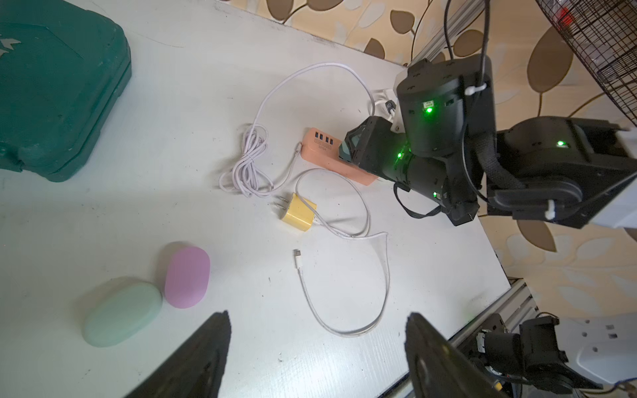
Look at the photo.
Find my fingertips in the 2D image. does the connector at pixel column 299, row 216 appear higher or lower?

higher

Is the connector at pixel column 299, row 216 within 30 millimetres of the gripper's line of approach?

no

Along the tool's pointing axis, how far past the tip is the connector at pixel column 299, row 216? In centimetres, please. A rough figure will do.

approximately 22 centimetres

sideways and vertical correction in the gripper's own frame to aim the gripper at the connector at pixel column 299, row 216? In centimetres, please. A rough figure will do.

left by 3 centimetres; down by 8 centimetres

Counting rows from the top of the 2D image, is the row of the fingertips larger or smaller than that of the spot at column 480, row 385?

smaller

